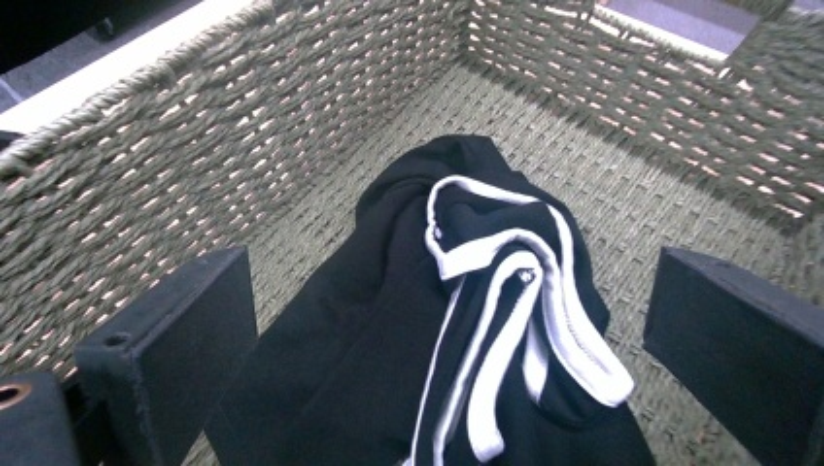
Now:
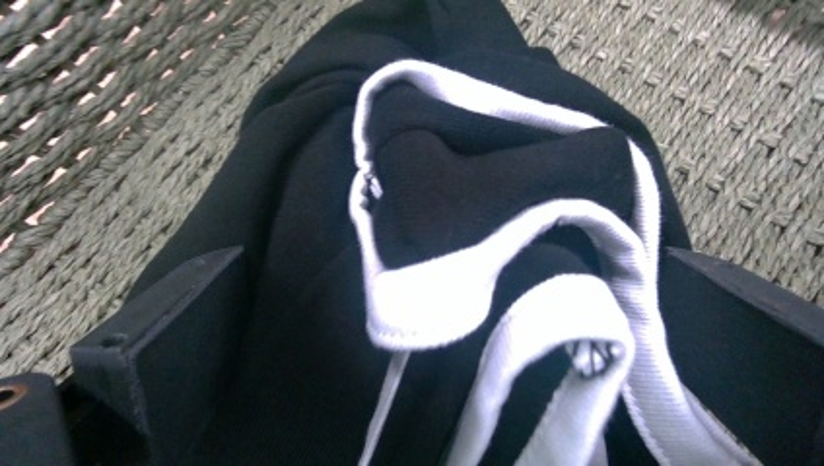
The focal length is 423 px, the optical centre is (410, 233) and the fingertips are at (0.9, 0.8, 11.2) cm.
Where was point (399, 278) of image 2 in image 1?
[452, 253]
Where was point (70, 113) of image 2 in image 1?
[265, 193]
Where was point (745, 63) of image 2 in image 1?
[637, 183]
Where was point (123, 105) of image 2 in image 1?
[285, 190]
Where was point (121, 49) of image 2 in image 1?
[296, 161]
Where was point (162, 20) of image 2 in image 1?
[315, 147]
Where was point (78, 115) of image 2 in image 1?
[267, 194]
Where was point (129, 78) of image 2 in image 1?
[293, 175]
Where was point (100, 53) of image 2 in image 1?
[287, 162]
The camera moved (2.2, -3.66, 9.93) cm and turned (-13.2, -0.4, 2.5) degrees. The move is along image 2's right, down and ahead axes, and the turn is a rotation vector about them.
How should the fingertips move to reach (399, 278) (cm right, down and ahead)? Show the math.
Match in image 1: (452, 253)
Lens distortion: small
Without the rotation = (452, 253) rotated by (13.2, 0.4, -2.5) degrees = (454, 153)
Parallax in y = 153 - 278 = -125 px
Pixels from centre = 153 - 233 = -80 px
Depth = (focal length * move down - pixels from centre * move ahead) / parallax = (423 * (-3.66) - (-80) * 9.93) / (-125) = (-1548.18 - (-794.4)) / (-125) = -753.78 / (-125) = 6.0 cm
Right of the camera = (x - centre x) * depth / focal length = (399 - 410) * 6.0 / 423 = -0.2 cm
Down from the camera = (y - centre y) * depth / focal length = (278 - 233) * 6.0 / 423 = 0.6 cm
Offset = (right, down, depth) - fingertips = (-0.2, 0.6, 6.0) - (0.9, 0.8, 11.2) = (-1.1, -0.2, -5.2) cm
Would the fingertips close on that exact spot? maybe
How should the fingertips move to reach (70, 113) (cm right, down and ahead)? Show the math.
Match in image 1: (265, 193)
Lens distortion: small
Without the rotation = (265, 193) rotated by (13.2, 0.4, -2.5) degrees = (257, 98)
Parallax in x = 257 - 70 = 187 px
Pixels from centre = 257 - 410 = -153 px
Depth = (focal length * move right - pixels from centre * move ahead) / parallax = (423 * 2.2 - (-153) * 9.93) / 187 = (930.6 - (-1519.29)) / 187 = 2449.89 / 187 = 13.1 cm
Right of the camera = (x - centre x) * depth / focal length = (70 - 410) * 13.1 / 423 = -10.5 cm
Down from the camera = (y - centre y) * depth / focal length = (113 - 233) * 13.1 / 423 = -3.7 cm
Offset = (right, down, depth) - fingertips = (-10.5, -3.7, 13.1) - (0.9, 0.8, 11.2) = (-11.4, -4.5, 1.9) cm
Would the fingertips close on that exact spot? no
